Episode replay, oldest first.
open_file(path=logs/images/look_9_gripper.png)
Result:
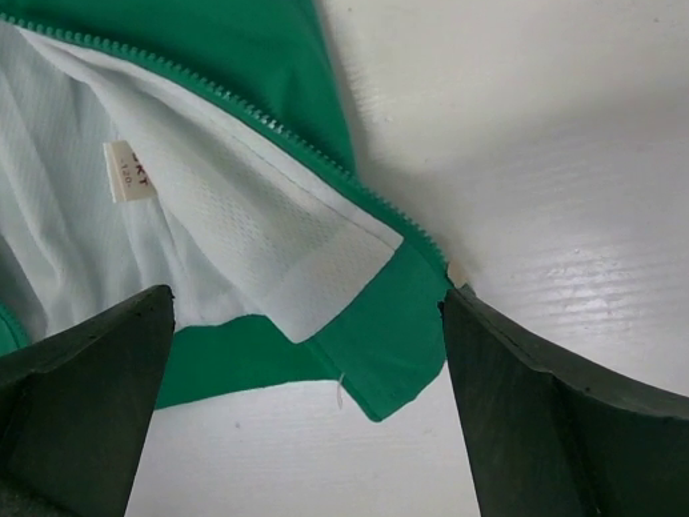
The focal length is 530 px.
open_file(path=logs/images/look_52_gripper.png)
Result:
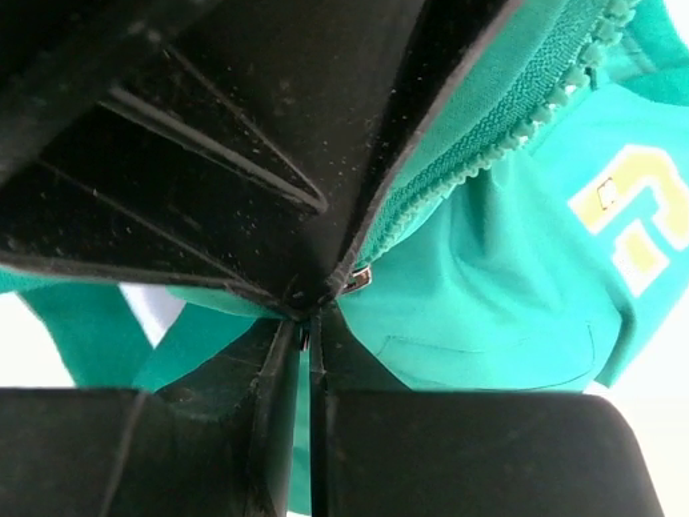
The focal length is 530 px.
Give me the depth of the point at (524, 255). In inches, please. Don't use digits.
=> eight inches
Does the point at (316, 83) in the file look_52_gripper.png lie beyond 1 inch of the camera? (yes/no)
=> yes
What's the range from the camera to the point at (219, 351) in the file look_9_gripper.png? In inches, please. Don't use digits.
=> ten inches
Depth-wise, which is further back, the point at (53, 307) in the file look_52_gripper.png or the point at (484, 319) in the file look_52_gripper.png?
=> the point at (53, 307) in the file look_52_gripper.png
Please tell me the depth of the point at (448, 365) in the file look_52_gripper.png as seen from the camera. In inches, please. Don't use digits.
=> eight inches
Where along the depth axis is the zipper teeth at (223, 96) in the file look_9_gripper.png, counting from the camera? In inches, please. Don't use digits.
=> eight inches
